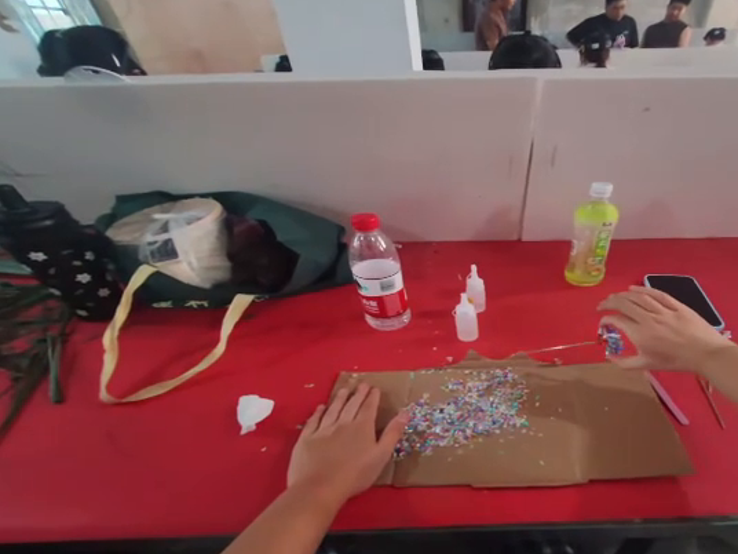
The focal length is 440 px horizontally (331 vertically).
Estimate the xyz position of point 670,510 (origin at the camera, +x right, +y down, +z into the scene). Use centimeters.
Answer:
(26.4, 27.6, 33.0)

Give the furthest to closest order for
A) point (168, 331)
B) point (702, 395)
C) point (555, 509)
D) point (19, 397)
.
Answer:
1. point (168, 331)
2. point (19, 397)
3. point (702, 395)
4. point (555, 509)

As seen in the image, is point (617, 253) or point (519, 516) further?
point (617, 253)

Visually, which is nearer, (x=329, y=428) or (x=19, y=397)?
(x=329, y=428)

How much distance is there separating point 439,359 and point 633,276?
0.396m

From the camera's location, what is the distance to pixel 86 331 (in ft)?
2.602

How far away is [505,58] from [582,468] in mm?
1120

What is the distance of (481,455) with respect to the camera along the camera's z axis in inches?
16.26

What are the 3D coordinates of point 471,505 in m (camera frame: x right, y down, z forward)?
(0.091, 0.271, 0.376)

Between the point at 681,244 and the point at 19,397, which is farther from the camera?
the point at 681,244

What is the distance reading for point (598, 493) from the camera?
0.356 meters

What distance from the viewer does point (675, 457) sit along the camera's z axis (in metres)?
0.355

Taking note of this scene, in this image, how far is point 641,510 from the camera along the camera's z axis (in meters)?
0.337

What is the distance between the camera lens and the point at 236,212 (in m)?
0.779

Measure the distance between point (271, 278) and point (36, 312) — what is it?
1.347ft

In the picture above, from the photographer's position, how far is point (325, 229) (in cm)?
75.8

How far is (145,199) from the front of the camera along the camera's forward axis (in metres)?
0.866

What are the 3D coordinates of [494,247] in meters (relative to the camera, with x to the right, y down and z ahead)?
(0.256, -0.080, 0.863)

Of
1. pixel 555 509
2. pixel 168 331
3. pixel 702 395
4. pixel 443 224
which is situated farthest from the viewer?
pixel 443 224

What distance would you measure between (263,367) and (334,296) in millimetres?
202

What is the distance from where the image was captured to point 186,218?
2.536 ft

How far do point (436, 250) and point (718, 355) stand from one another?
59.5cm

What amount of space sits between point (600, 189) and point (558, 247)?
0.934ft
